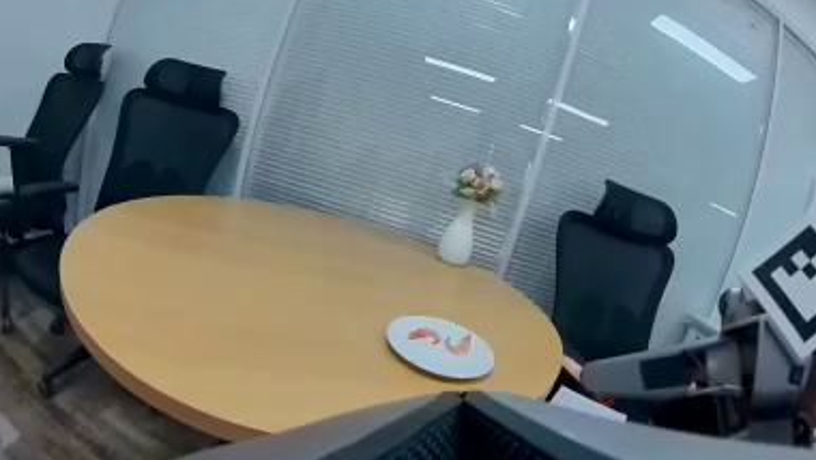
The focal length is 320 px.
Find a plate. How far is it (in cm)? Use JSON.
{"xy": [469, 357], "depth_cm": 42.2}
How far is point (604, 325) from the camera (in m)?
1.010
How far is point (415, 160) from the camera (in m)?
1.156
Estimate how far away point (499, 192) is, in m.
0.930
